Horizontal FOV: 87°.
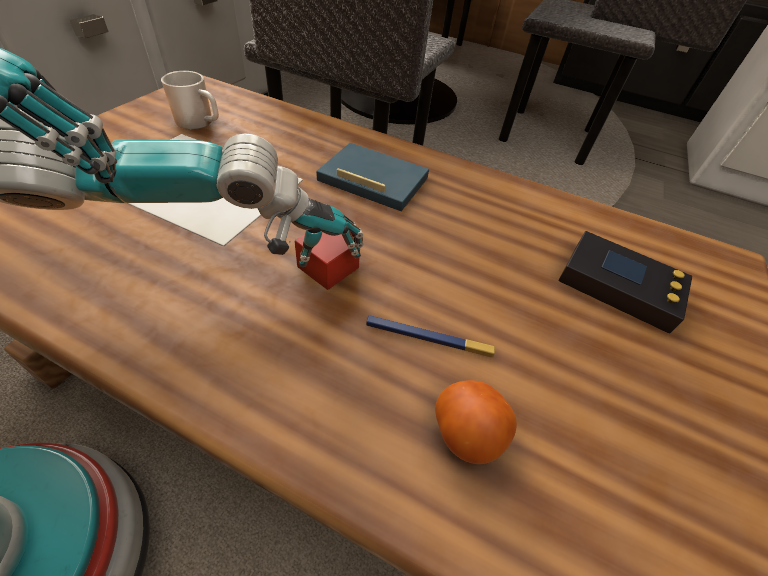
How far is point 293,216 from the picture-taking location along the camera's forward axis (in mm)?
475

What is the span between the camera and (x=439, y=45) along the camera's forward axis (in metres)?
1.241

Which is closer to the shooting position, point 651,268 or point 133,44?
point 651,268

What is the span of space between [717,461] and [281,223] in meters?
0.574

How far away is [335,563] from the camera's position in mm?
756

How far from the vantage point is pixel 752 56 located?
1.695 m

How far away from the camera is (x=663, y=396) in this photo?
20.51 inches

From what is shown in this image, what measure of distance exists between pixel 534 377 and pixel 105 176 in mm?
494

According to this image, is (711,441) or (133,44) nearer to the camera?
(711,441)

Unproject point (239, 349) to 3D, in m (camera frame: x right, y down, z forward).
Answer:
(-0.183, 0.078, 0.514)

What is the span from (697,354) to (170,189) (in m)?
0.710

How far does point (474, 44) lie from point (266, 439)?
314.0 cm

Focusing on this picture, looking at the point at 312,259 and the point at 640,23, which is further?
the point at 640,23

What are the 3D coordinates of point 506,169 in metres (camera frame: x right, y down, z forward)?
(0.530, -0.513, 1.752)

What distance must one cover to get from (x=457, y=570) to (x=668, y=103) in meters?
2.785

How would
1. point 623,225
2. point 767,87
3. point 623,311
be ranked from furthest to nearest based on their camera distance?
point 767,87, point 623,225, point 623,311

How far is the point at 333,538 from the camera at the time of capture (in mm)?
782

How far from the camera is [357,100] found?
6.627 ft

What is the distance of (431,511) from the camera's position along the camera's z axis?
0.408 meters

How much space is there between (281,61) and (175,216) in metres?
0.650

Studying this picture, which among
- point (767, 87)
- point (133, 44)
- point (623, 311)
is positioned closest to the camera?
point (623, 311)

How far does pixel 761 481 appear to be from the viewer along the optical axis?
45.8 cm

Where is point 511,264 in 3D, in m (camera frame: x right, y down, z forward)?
(0.209, -0.039, 0.664)
